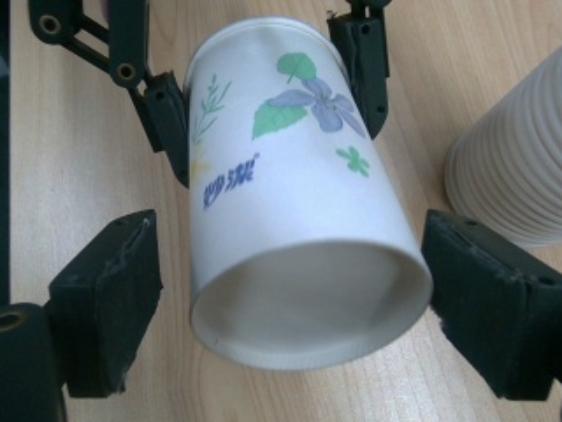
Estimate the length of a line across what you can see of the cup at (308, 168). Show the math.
True span ≈ 10.0 cm
Opposite edges: (306, 24), (312, 367)
Span in pixels = sqrt((312 - 306)^2 + (367 - 24)^2) = 343 px
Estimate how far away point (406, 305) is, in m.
0.088
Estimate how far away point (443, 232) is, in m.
0.087
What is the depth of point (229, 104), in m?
0.097
